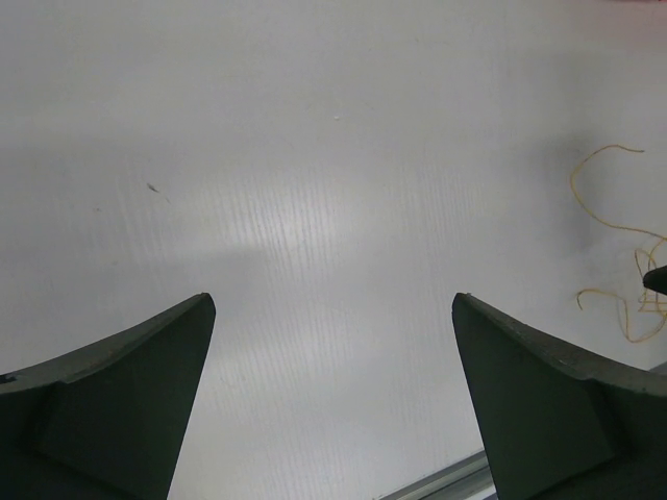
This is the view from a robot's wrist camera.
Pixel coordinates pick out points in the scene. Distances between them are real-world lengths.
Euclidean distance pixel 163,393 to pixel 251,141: 20.1 centimetres
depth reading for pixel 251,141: 27.3 centimetres
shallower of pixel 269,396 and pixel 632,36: Pixel 269,396
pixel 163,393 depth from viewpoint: 10.8 centimetres
